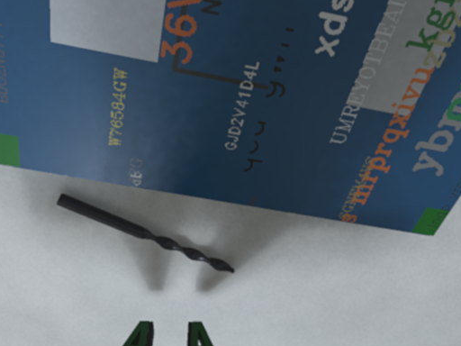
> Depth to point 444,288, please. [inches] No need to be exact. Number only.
5
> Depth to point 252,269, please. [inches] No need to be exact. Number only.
5
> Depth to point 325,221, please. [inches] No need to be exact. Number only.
5
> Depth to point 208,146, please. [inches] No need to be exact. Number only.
4
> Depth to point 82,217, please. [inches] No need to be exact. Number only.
5
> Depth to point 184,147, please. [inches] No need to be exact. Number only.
4
